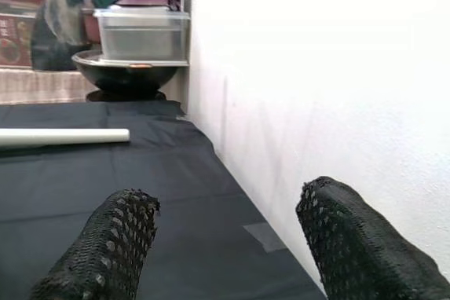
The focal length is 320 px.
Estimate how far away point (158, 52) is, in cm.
97.3
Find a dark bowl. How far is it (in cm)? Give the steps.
Pixel: (118, 78)
Edge pixels: (76, 66), (164, 83)
Apparent span = sqrt((164 - 76)^2 + (83 - 66)^2) = 90 px
Real span ≈ 28.9 cm
Depth = focal length * real span / apparent span = 320 * 28.9 / 90 = 102.8 cm
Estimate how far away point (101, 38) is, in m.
0.930
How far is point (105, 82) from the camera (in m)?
1.030
